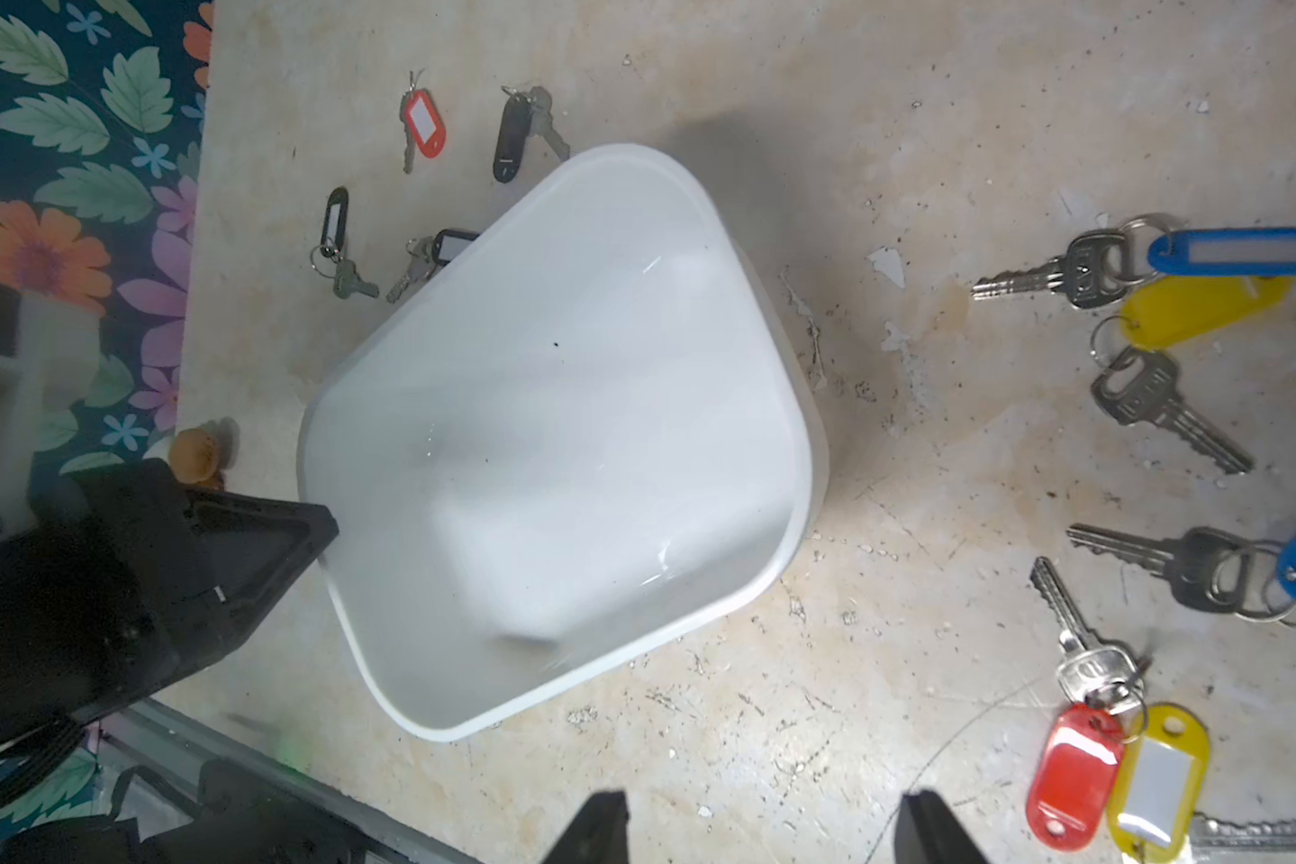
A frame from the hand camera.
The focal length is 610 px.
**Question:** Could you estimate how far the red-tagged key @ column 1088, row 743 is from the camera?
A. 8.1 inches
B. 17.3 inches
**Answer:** A.

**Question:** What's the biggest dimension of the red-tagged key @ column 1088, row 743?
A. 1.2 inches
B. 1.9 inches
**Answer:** B.

